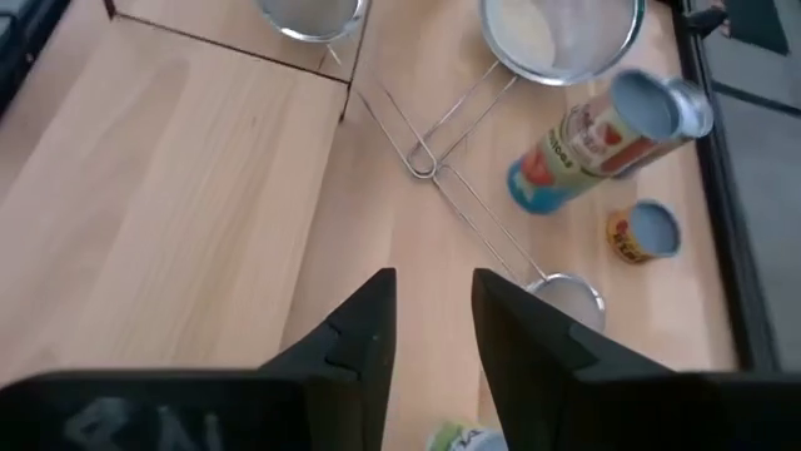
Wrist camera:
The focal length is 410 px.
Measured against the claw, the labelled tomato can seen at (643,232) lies right.
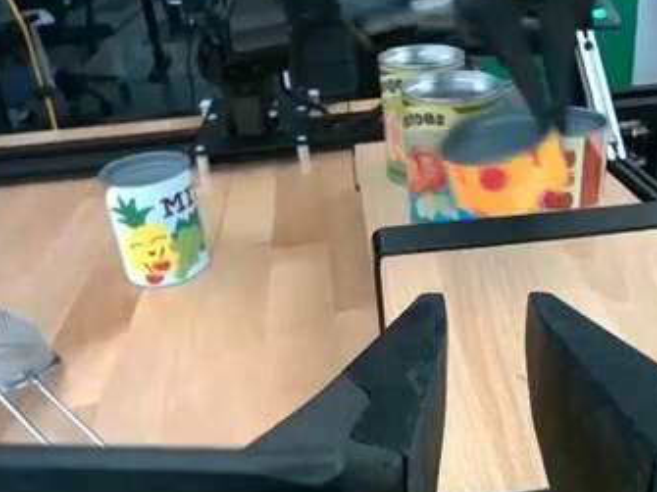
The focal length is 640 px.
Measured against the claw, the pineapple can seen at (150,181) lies left.
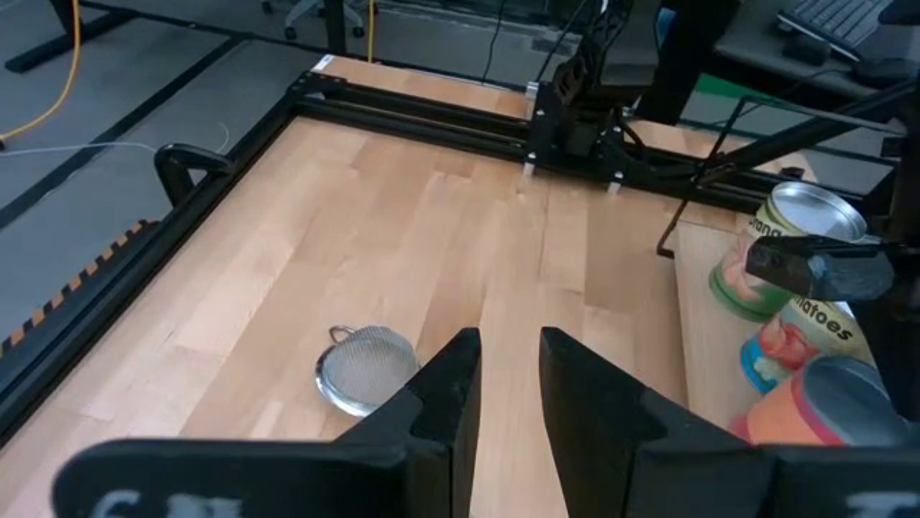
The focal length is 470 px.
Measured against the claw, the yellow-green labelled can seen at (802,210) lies right.
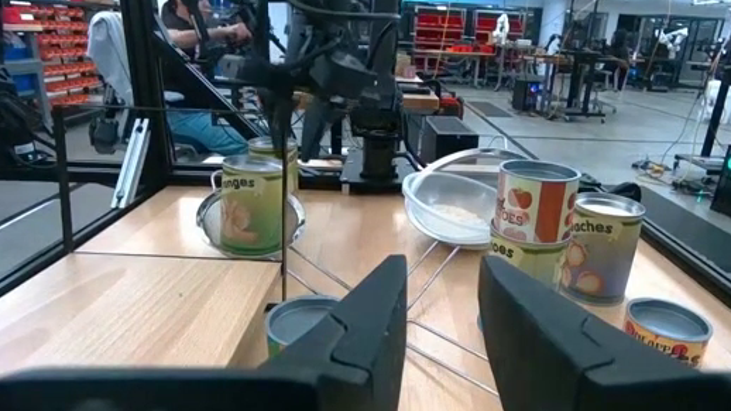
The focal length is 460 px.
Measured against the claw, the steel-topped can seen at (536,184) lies right.
